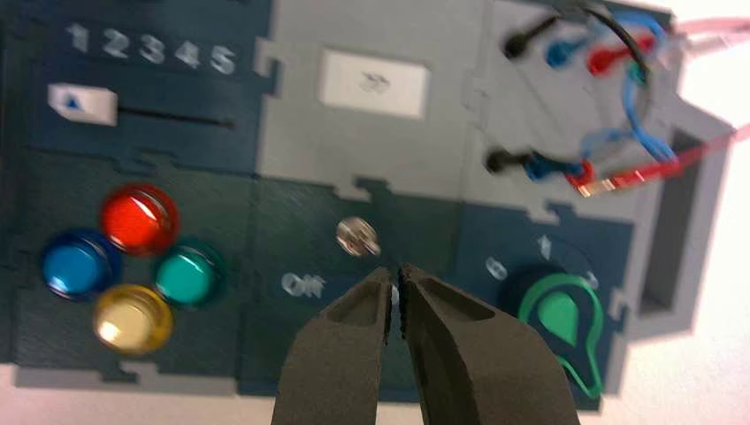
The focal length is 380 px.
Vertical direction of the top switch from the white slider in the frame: down
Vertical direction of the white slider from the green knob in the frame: up
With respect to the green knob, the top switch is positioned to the left in the frame.
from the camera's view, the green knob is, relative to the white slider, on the right.
